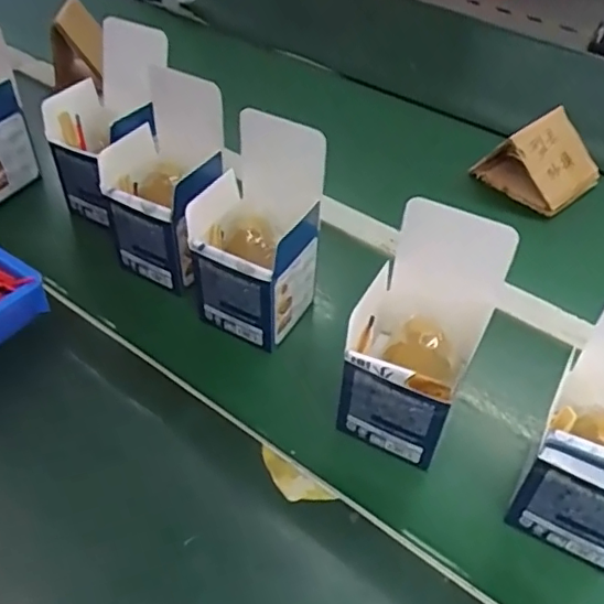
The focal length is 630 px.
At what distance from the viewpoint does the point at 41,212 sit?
666 mm

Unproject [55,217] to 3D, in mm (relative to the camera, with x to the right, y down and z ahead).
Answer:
(-262, -90, 671)

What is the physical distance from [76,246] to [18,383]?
0.596ft

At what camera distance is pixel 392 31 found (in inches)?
47.38

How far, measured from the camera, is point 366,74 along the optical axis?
4.220 feet

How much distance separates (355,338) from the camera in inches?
18.13

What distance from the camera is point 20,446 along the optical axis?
1.648ft

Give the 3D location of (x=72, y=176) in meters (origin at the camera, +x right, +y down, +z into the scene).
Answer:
(-0.230, -0.125, 0.631)

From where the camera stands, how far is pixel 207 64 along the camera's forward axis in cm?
83.2

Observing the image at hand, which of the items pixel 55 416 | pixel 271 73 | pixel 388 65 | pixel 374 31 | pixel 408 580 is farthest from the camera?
pixel 388 65

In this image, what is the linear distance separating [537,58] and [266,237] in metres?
1.07

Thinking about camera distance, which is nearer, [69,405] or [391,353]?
[391,353]

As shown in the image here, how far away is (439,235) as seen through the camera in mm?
445

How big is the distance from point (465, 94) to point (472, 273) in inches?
43.92

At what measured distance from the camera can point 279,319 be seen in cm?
55.1

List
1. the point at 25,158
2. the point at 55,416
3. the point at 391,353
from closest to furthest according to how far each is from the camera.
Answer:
1. the point at 391,353
2. the point at 55,416
3. the point at 25,158

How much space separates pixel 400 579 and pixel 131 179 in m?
0.41

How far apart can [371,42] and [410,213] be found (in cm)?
86.8

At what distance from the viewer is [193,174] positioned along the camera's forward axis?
0.55 metres

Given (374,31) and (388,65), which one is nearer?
(374,31)

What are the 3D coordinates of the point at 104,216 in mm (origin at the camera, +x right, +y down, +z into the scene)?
(-207, -89, 658)

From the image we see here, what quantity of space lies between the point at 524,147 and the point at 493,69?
779mm

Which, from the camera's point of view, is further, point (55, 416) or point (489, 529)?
point (55, 416)
